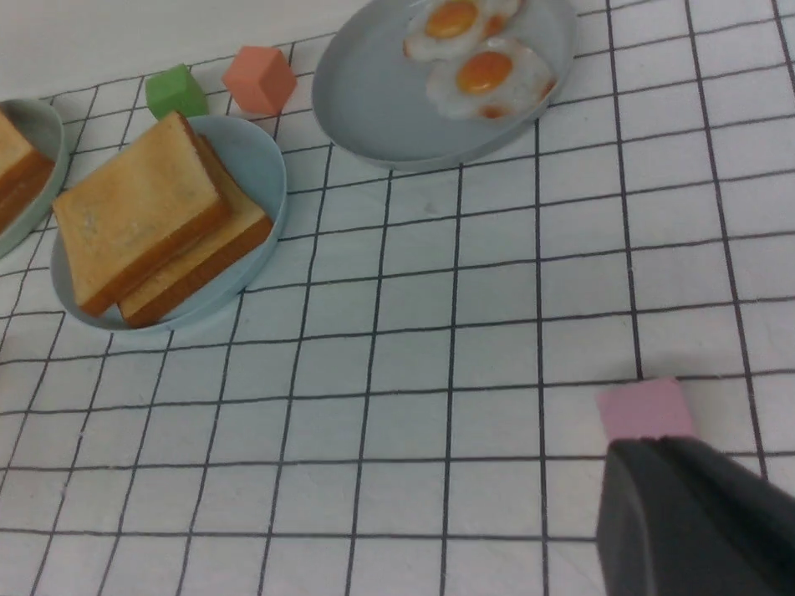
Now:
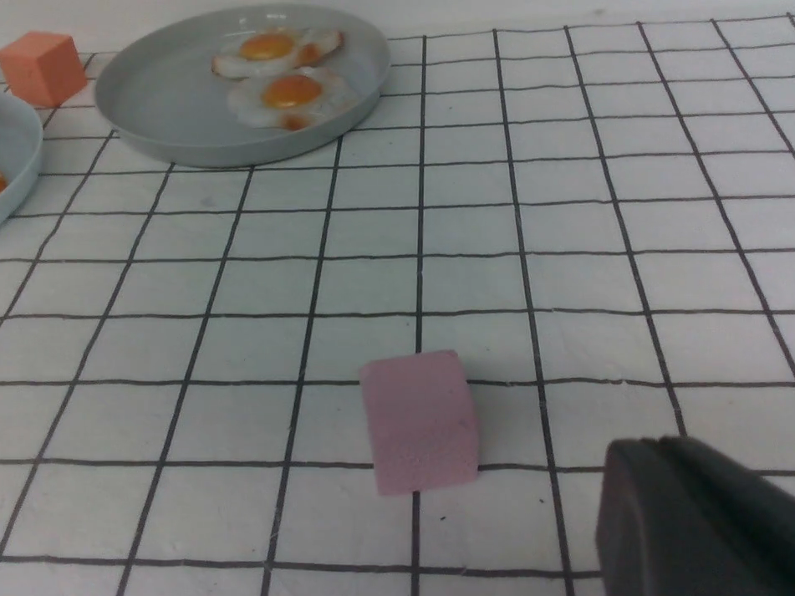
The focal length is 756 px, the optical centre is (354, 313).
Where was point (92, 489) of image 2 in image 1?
[403, 483]
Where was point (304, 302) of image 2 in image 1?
[531, 307]
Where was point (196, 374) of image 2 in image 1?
[456, 382]
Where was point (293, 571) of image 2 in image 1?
[563, 542]
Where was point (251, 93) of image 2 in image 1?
[446, 79]
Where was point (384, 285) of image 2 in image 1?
[598, 284]
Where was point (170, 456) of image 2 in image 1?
[453, 453]
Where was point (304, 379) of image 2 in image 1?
[543, 382]
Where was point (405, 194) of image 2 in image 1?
[606, 179]
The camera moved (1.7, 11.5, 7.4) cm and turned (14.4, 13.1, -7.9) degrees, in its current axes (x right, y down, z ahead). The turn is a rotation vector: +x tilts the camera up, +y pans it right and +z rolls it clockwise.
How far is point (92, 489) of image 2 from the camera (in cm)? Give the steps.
Match in image 1: (403, 483)
Lens distortion: small
Without the rotation = (403, 483) rotated by (-14.4, -13.1, 7.9) degrees = (184, 697)
Disparity in y = 697 - 489 = 208 px
Pixels from centre = 697 - 313 = 384 px
Depth = (focal length * move down - pixels from centre * move ahead) / disparity = (756 * 11.5 - 384 * 7.4) / 208 = (8694 - 2841.6) / 208 = 5852.4 / 208 = 28.1 cm
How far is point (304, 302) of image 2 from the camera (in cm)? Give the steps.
Match in image 1: (531, 307)
Lens distortion: small
Without the rotation = (531, 307) rotated by (-14.4, -13.1, 7.9) degrees = (343, 511)
Disparity in y = 511 - 302 = 209 px
Pixels from centre = 511 - 313 = 198 px
Depth = (focal length * move down - pixels from centre * move ahead) / disparity = (756 * 11.5 - 198 * 7.4) / 209 = (8694 - 1465.2) / 209 = 7228.8 / 209 = 34.6 cm
